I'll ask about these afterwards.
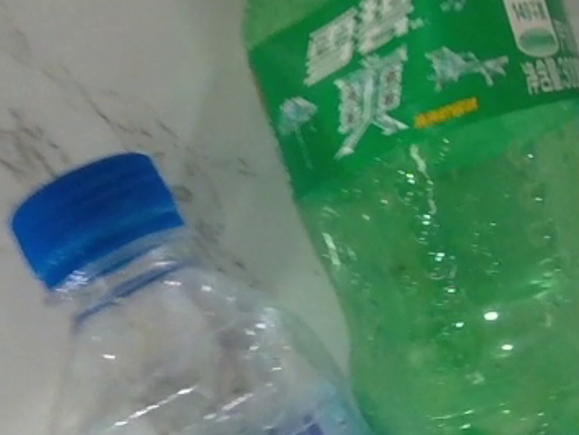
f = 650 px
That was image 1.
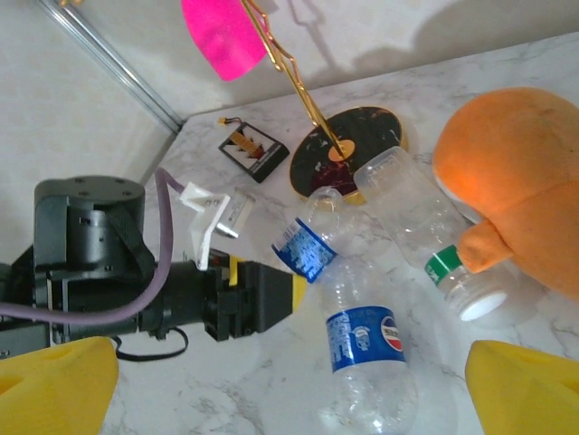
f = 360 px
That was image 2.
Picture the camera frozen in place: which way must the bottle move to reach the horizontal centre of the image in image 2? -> left
